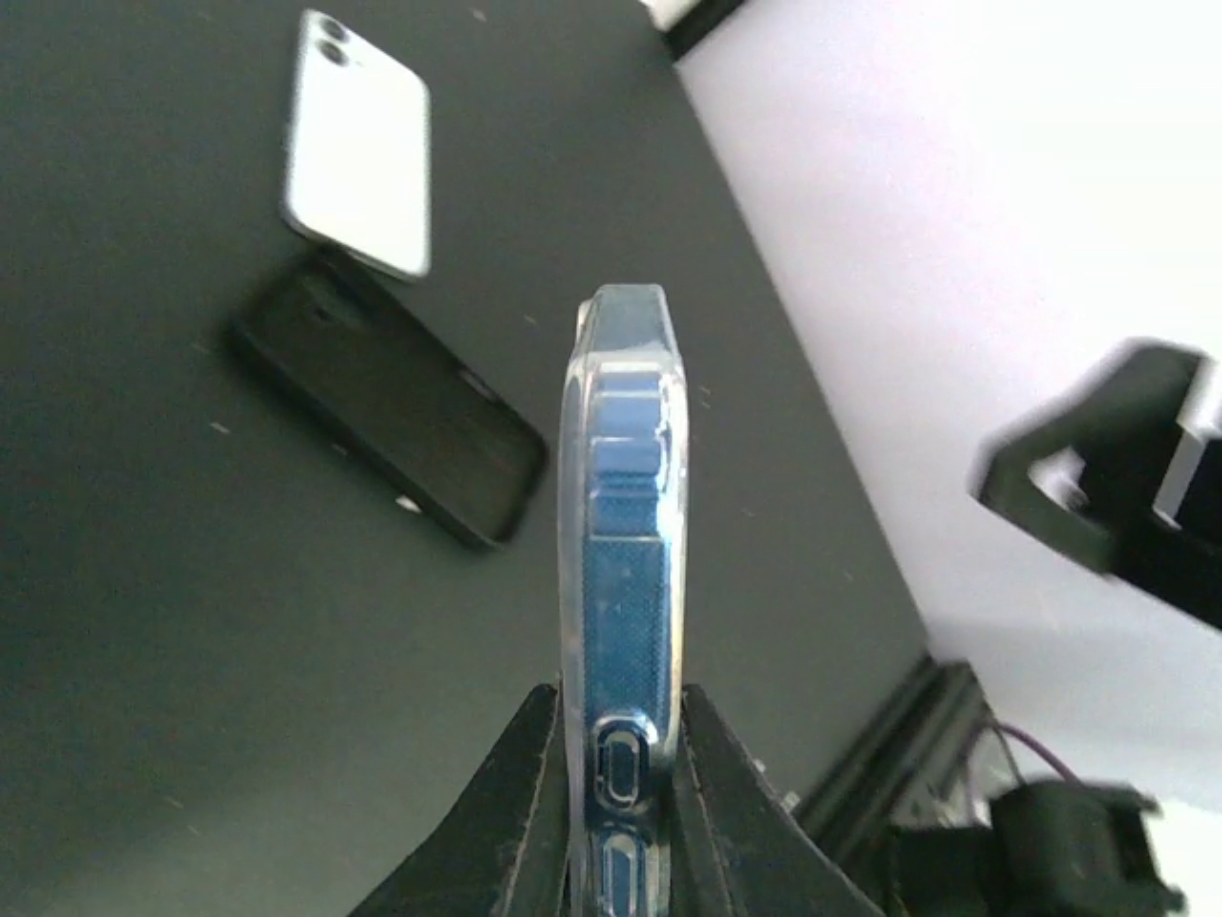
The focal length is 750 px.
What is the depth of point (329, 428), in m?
0.303
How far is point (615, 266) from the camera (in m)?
0.520
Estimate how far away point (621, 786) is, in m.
0.074
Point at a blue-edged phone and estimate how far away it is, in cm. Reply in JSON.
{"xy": [625, 390], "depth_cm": 6.5}
